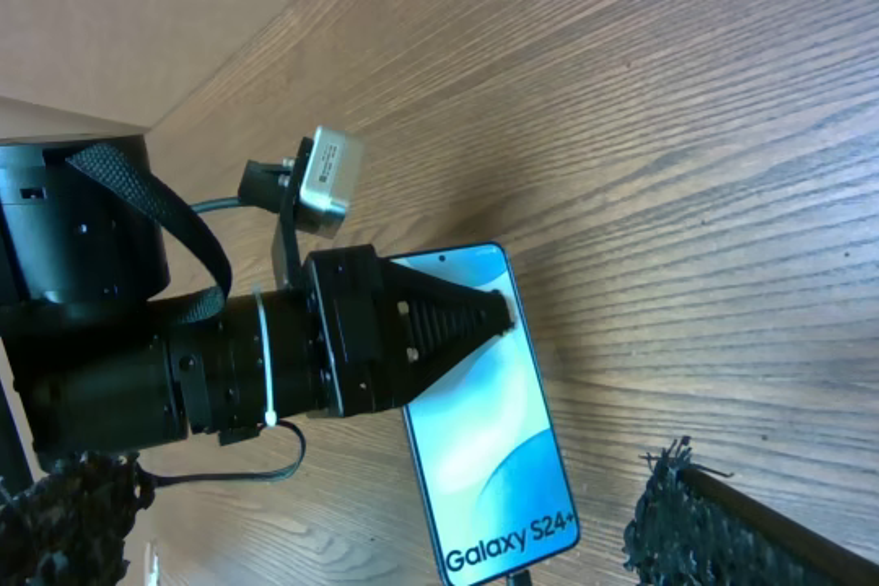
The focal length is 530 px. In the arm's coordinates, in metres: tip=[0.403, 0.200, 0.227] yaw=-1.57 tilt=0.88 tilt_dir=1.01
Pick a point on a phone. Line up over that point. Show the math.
Phone: at (482, 438)
Going straight down, the gripper lands at: (734, 361)
Gap right in the image ≈ -0.084 m
Gap up in the image ≈ -0.038 m
Image right, in the arm's axes = (cos(yaw), sin(yaw)) = (cos(-1.57), sin(-1.57)) = (0.001, -1.000)
Image up, in the arm's axes = (-sin(yaw), cos(yaw)) = (1.000, 0.001)
Move = gap right · image right + gap up · image up = -0.084 · (0.001, -1.000) + (-0.038) · (1.000, 0.001) = (-0.038, 0.084) m
Target = tip + move = (0.403, 0.200) + (-0.038, 0.084) = (0.365, 0.284) m
Distance to move = √((-0.038)² + 0.084²) = 0.092 m
Already lined up (within 0.02 m)? 0.092 ≥ 0.02, so no
